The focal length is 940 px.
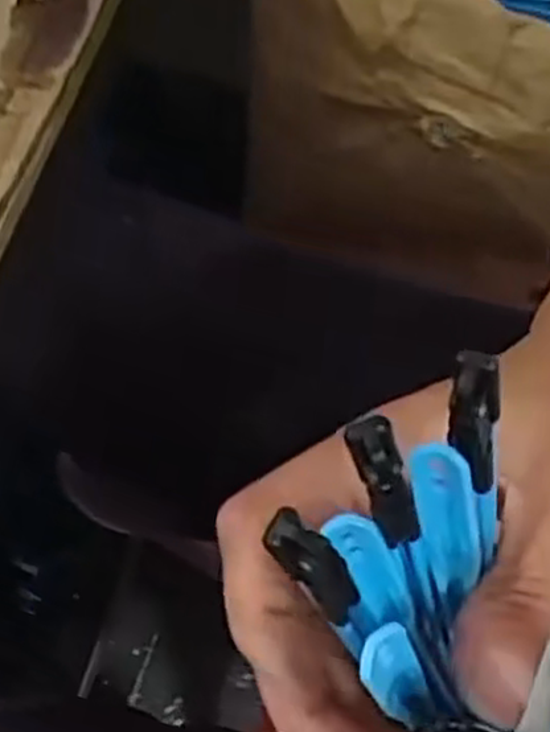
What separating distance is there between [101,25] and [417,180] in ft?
0.827

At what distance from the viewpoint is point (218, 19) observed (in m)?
0.637

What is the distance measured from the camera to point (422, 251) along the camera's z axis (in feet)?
2.134

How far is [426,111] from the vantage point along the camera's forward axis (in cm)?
52.3

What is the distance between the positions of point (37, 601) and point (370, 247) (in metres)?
0.541

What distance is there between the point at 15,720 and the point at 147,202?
0.238 meters

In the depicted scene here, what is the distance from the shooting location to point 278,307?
0.452 m

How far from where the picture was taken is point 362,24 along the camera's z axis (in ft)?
1.677

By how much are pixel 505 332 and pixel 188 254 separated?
6.33 inches

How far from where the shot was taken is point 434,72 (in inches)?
19.75

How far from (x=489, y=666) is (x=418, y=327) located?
0.271 meters

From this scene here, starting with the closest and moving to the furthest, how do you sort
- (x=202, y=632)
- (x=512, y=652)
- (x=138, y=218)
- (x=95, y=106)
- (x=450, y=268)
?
(x=512, y=652) < (x=138, y=218) < (x=450, y=268) < (x=95, y=106) < (x=202, y=632)

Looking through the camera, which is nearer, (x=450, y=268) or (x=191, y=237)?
(x=191, y=237)

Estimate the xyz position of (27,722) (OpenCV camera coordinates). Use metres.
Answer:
(-0.099, 0.143, 0.363)

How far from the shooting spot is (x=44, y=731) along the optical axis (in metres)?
0.362

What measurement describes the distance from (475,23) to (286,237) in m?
0.254

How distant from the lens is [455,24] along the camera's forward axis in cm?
47.3

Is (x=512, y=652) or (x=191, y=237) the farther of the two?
(x=191, y=237)

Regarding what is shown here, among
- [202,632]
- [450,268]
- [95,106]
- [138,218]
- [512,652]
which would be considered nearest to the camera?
[512,652]

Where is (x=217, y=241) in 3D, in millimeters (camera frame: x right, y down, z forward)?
(-28, -60, 453)

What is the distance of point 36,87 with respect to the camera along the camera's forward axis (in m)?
0.364

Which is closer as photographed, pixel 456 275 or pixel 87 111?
pixel 456 275

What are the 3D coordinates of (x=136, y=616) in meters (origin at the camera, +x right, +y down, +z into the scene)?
(-0.155, 0.282, 1.032)
